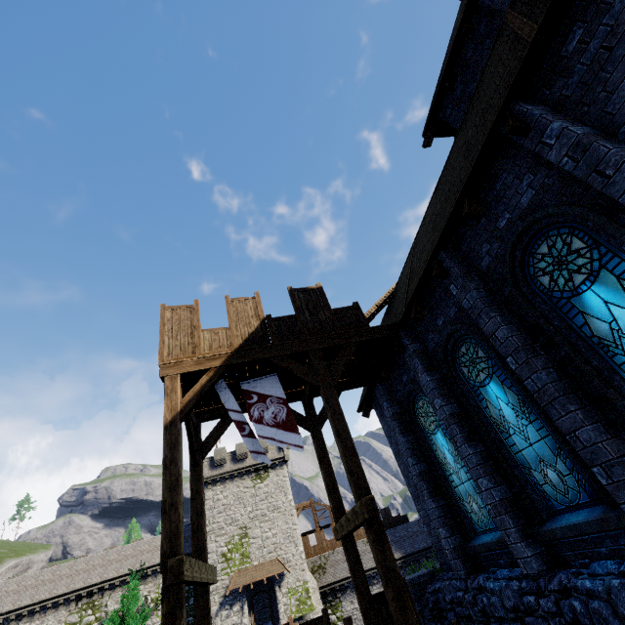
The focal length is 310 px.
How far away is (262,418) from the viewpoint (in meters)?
8.07

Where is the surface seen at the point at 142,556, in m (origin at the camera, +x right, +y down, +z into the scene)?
(-18.29, 26.14, 33.53)

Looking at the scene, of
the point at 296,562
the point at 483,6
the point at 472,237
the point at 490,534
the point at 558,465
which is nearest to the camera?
the point at 558,465

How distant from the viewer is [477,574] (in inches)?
320

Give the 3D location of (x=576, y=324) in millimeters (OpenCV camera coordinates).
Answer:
(4253, 197, 5031)

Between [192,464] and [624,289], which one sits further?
[192,464]

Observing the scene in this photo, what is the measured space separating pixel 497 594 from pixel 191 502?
773cm

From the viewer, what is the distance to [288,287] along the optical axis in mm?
10438

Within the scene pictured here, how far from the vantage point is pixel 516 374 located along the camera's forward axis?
6113 mm

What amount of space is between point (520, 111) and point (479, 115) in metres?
2.09

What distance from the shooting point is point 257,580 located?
30.6m

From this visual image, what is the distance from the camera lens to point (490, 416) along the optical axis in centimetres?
710

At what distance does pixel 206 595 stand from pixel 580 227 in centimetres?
1077

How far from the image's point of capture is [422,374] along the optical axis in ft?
28.3

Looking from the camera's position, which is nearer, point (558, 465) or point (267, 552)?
point (558, 465)

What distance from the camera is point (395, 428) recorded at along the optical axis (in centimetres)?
1064

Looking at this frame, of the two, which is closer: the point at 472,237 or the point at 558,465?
the point at 558,465

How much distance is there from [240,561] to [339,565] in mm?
10543

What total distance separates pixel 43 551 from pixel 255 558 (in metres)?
68.1

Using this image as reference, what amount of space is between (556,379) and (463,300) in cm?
220

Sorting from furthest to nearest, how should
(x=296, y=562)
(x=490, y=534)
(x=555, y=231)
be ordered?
(x=296, y=562)
(x=490, y=534)
(x=555, y=231)

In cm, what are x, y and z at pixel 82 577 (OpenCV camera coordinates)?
(-2354, 2714, 3198)

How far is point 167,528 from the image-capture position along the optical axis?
590 cm
